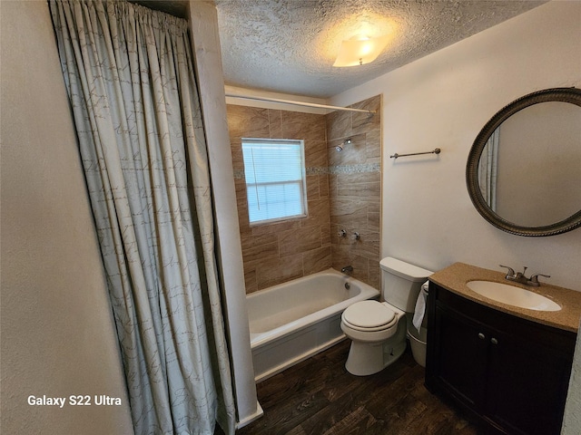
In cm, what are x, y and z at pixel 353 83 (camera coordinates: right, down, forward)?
(63, -134, 232)

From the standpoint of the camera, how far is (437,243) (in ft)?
6.29

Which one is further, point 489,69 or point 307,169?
point 307,169

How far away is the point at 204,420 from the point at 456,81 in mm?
2751

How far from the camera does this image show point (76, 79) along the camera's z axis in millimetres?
984

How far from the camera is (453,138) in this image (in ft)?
5.61

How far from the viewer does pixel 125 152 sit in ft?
3.59

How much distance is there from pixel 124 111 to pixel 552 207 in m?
2.32

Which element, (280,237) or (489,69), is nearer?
(489,69)

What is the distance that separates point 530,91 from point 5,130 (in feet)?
7.55

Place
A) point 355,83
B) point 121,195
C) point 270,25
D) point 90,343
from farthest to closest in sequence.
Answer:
1. point 355,83
2. point 270,25
3. point 121,195
4. point 90,343

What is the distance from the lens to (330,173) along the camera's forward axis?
2.86m

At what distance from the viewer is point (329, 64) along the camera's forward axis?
1.87m

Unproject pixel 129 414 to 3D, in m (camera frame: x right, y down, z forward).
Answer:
(-0.76, 0.94, 1.10)

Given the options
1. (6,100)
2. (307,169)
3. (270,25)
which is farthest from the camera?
(307,169)

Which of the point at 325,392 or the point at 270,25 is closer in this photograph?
the point at 270,25

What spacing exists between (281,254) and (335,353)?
1.15 metres

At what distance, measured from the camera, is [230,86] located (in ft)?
7.22

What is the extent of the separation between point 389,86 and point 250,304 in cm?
257

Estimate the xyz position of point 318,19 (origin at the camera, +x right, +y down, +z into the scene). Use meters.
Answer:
(0.16, -1.13, 1.32)

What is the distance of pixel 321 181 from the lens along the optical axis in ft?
9.43

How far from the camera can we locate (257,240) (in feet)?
8.48

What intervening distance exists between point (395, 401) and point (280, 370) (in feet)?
2.85
